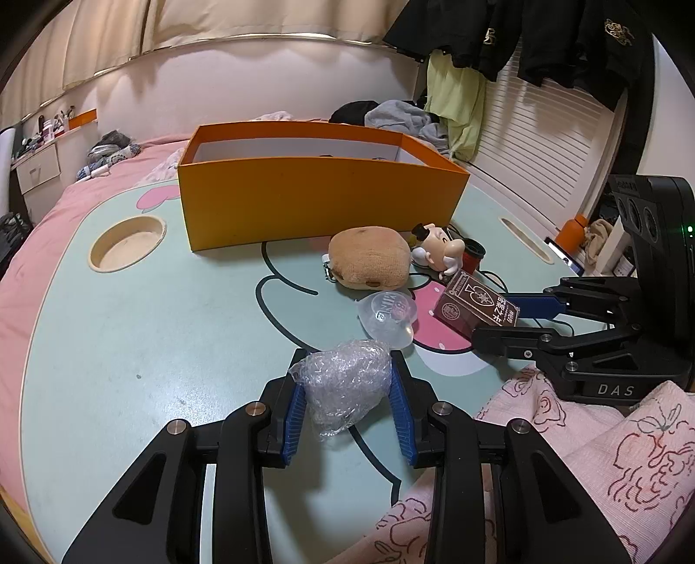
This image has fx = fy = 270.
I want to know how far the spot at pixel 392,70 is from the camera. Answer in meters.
Around 1.096 meters
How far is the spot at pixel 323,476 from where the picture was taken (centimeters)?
Around 9.2 centimeters
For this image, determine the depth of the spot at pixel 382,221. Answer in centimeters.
Around 22.0 centimeters
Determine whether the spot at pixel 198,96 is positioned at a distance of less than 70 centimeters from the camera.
No
